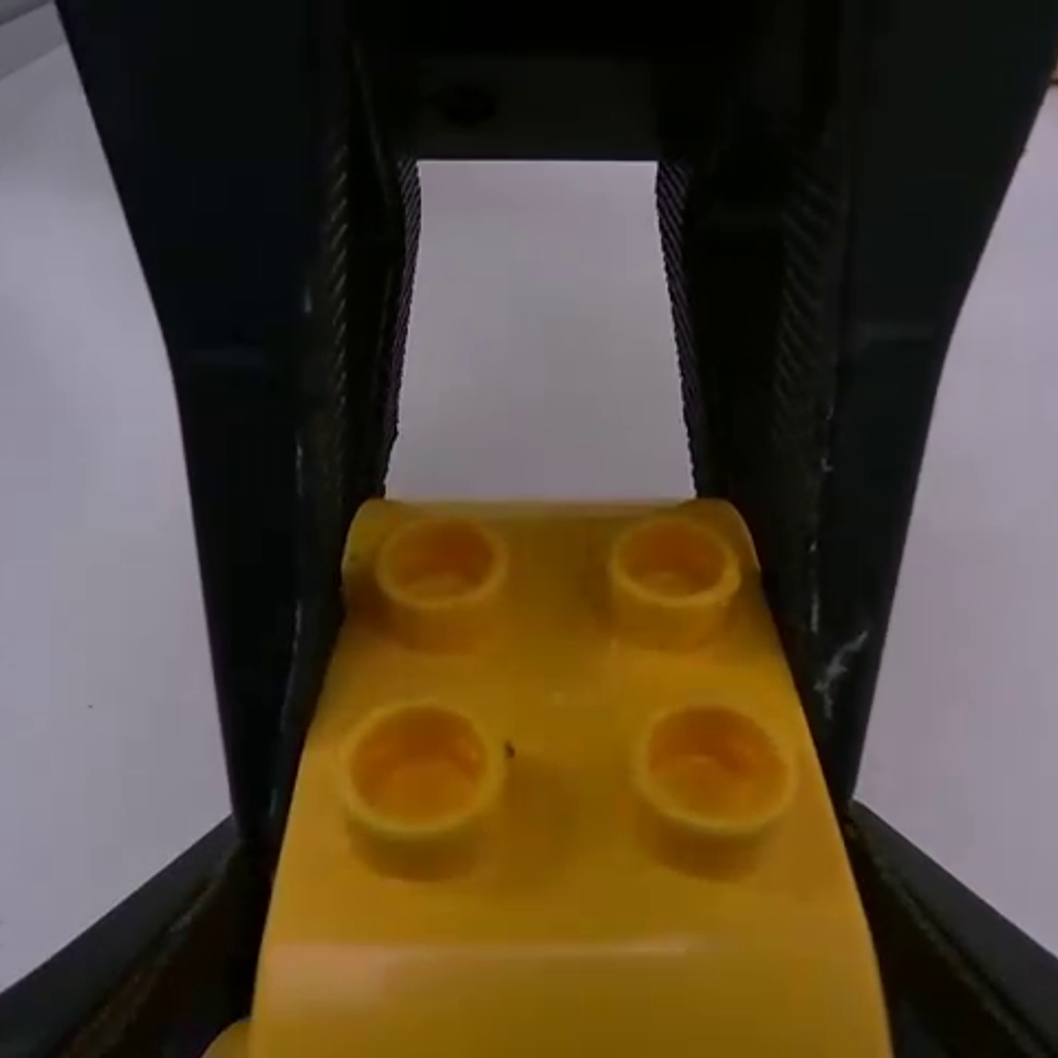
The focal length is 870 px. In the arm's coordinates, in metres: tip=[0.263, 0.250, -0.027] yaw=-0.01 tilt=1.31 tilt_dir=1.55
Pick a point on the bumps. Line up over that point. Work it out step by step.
Bumps: at (419, 770)
Spot straight below the gripper: (553, 856)
Gap right in the picture ≈ -0.010 m
Gap up in the picture ≈ -0.016 m, after correcting for the viewing angle (in raw pixels, the point is above the landing spot)
Picture right, in the arm's axes = (cos(yaw), sin(yaw)) = (cos(-0.01), sin(-0.01)) = (1.000, -0.010)
Picture up, in the arm's axes = (-sin(yaw), cos(yaw)) = (0.010, 1.000)
Move = gap right · picture right + gap up · picture up = -0.010 · (1.000, -0.010) + (-0.016) · (0.010, 1.000) = (-0.010, -0.016) m
Goal = tip + move = (0.263, 0.250) + (-0.010, -0.016) = (0.253, 0.234) m
Length of the move = √((-0.010)² + (-0.016)²) = 0.019 m
Lined up before the move (within 0.02 m)? 0.019 < 0.02, so yes
